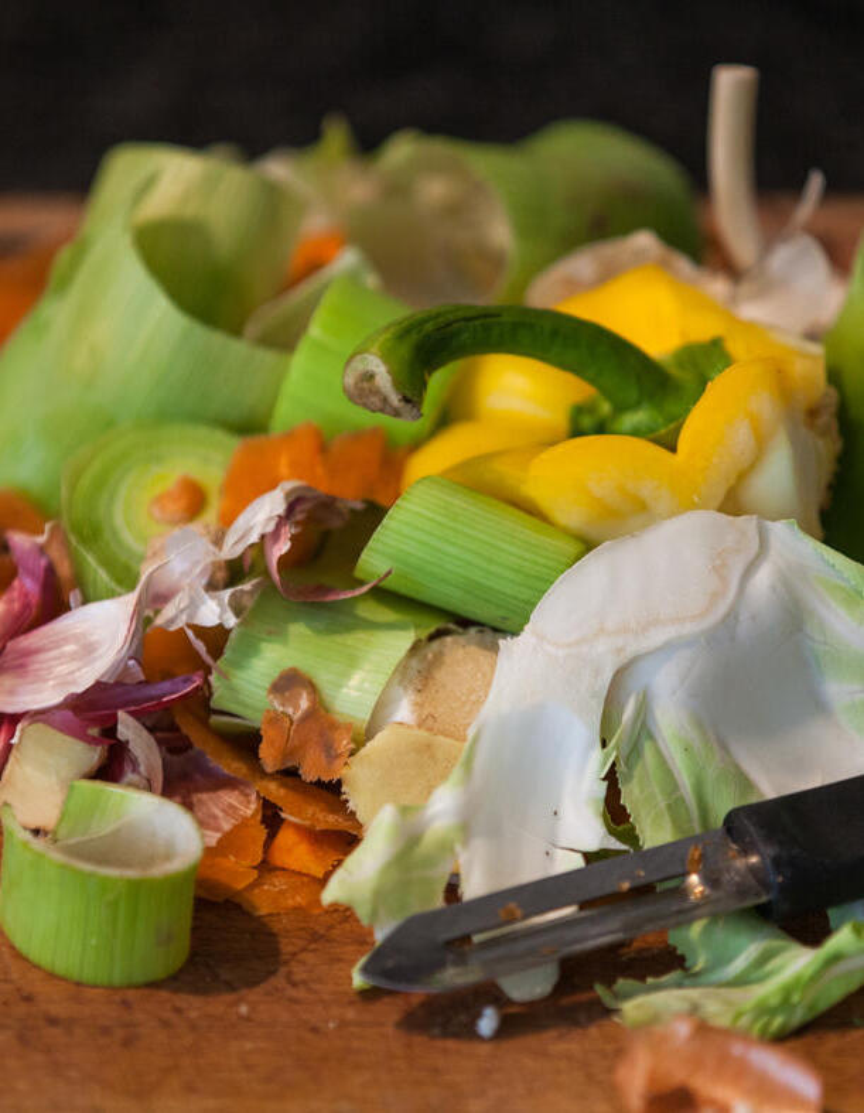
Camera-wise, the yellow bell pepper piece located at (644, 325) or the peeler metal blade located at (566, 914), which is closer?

It looks like the peeler metal blade is nearer.

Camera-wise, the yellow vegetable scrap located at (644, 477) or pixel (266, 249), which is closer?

It looks like the yellow vegetable scrap located at (644, 477) is nearer.

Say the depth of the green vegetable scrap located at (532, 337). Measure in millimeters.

366 millimeters.

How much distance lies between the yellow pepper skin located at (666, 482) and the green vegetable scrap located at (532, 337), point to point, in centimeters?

My estimate is 3.4 centimeters.

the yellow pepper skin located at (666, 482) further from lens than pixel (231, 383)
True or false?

False

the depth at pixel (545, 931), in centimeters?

It's about 31.5 centimeters away.

